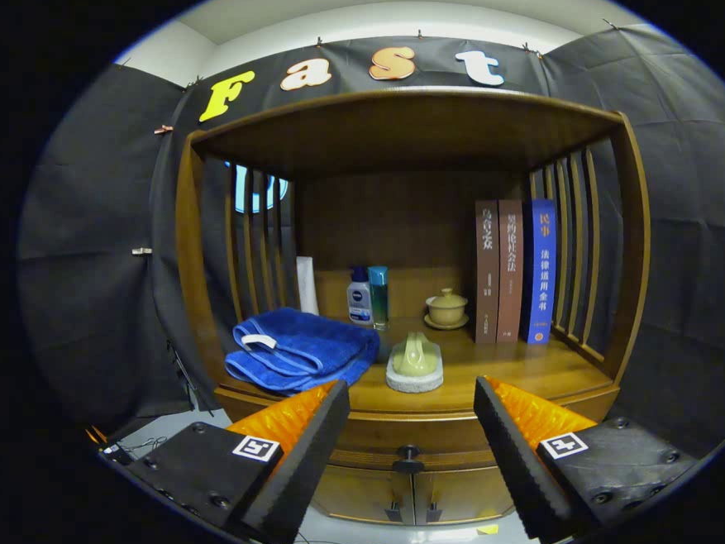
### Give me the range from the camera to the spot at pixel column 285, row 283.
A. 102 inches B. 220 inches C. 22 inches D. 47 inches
C. 22 inches

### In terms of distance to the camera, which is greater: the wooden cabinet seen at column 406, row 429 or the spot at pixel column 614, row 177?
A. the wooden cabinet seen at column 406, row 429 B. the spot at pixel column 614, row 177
B. the spot at pixel column 614, row 177

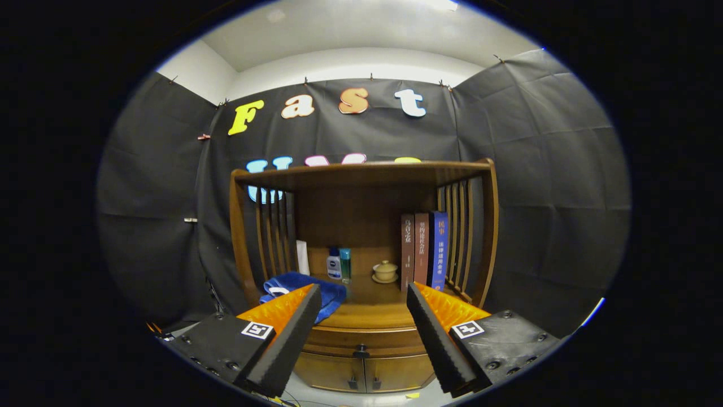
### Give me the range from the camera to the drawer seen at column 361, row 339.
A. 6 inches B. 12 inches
B. 12 inches

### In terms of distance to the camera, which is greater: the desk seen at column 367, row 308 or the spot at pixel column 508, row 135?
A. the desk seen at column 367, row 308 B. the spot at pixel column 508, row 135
B. the spot at pixel column 508, row 135

